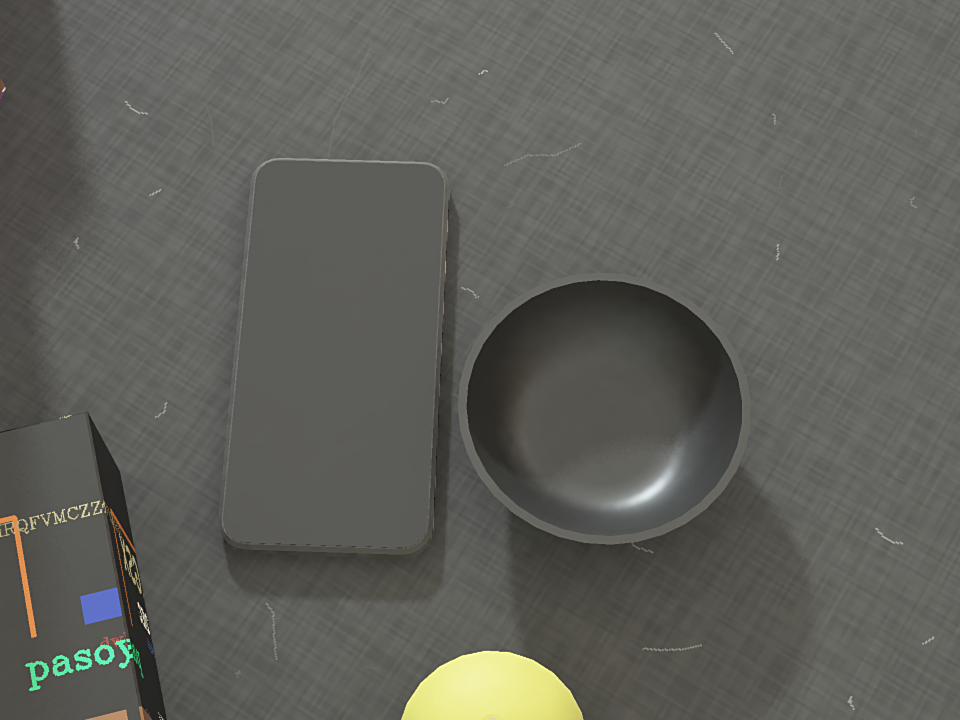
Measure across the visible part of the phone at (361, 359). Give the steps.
Real span: about 7.5 cm
Endpoints: (234, 353), (440, 363)
Apparent span = sqrt((440 - 234)^2 + (363 - 353)^2) = 206 px
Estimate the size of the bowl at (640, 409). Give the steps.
Real span: about 10.1 cm
Endpoints: (458, 409), (750, 409)
Apparent span = 750 - 458 = 292 px
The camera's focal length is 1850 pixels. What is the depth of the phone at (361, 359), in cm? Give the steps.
Depth = focal length * real span / apparent span = 1850 * 7.5 / 206 = 67.4 cm
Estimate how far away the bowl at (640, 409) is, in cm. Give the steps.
Depth = focal length * real span / apparent span = 1850 * 10.1 / 292 = 64.0 cm
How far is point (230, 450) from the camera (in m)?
0.658
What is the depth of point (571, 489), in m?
0.655
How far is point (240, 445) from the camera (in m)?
0.658
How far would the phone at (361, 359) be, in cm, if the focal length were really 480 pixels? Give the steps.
Depth = focal length * real span / apparent span = 480 * 7.5 / 206 = 17.5 cm
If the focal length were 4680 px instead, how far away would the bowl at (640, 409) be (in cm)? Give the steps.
Depth = focal length * real span / apparent span = 4680 * 10.1 / 292 = 161.9 cm
